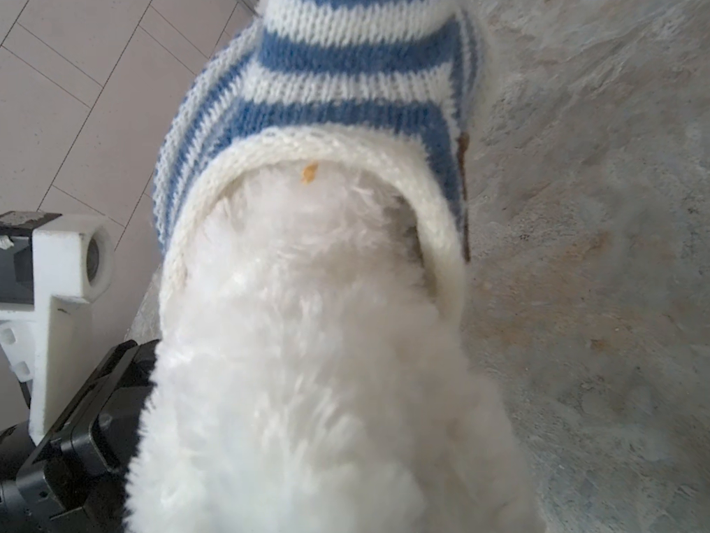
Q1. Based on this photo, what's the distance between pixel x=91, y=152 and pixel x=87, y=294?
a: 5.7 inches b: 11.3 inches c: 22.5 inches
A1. c: 22.5 inches

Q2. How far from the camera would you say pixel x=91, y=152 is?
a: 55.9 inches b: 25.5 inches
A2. b: 25.5 inches

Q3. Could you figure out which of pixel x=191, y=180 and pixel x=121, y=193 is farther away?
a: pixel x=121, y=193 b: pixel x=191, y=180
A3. a: pixel x=121, y=193

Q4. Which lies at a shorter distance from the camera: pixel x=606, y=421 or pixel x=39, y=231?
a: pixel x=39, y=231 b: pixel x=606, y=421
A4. a: pixel x=39, y=231

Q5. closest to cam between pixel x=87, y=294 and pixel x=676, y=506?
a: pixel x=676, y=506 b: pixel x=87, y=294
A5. b: pixel x=87, y=294

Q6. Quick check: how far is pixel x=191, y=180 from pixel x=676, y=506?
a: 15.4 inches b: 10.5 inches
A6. b: 10.5 inches

